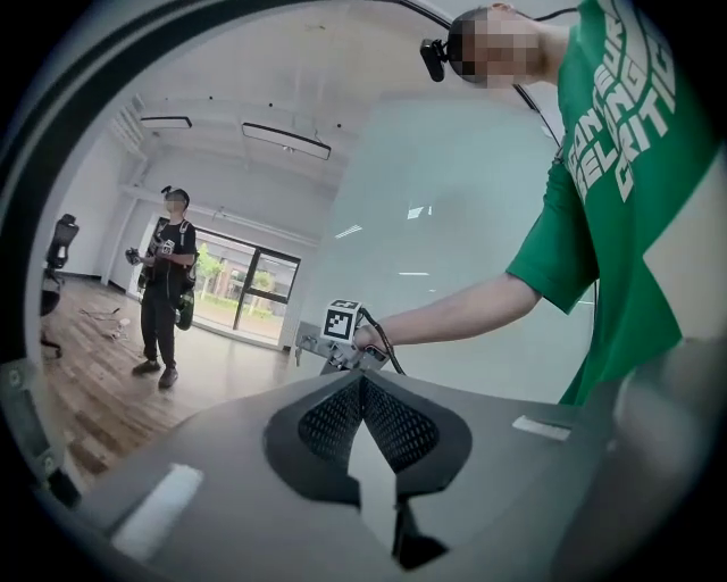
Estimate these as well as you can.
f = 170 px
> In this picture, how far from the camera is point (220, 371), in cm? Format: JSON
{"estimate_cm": 146.3}
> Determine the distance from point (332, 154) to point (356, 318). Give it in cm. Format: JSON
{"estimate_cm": 284.1}
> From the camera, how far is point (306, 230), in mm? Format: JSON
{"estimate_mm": 2858}
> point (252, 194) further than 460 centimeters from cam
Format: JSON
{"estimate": false}
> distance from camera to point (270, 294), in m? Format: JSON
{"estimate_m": 2.928}
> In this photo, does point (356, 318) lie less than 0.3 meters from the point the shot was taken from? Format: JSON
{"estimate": false}
